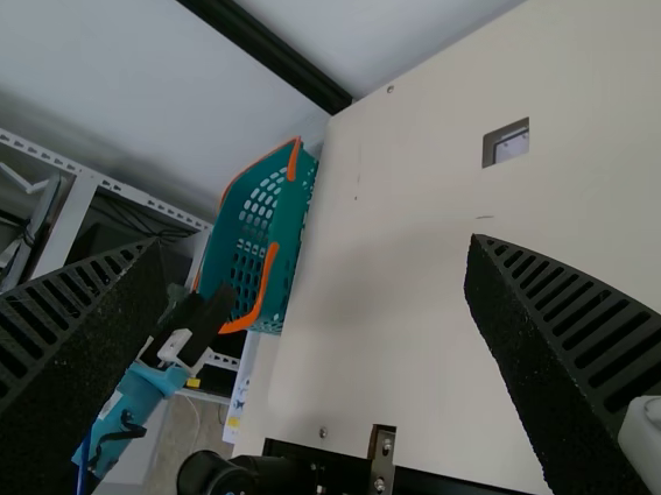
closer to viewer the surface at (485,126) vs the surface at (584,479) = the surface at (584,479)
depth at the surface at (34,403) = 72 mm
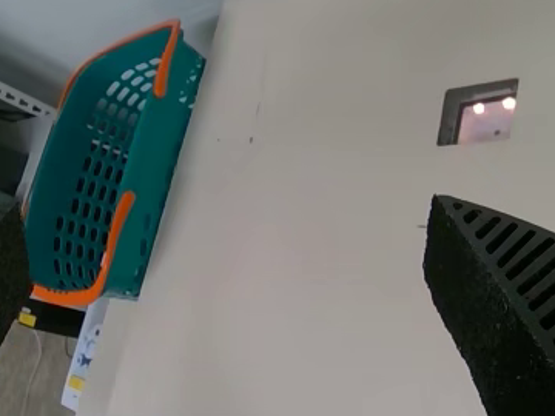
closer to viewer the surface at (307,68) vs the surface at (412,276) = the surface at (412,276)
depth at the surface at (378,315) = 481 mm
